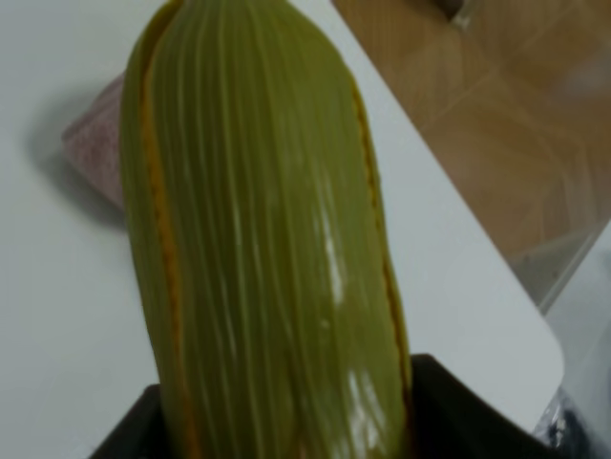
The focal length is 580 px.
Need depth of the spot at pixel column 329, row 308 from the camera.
Depth: 8 cm.

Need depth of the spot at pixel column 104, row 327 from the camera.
Depth: 30 cm.

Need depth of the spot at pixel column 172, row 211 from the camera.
Depth: 9 cm.

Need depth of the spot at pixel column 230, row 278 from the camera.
Depth: 8 cm.

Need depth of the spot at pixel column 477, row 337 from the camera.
Depth: 44 cm.

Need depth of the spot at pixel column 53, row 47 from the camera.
Depth: 34 cm.

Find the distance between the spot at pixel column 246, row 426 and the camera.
Close to 8 cm.

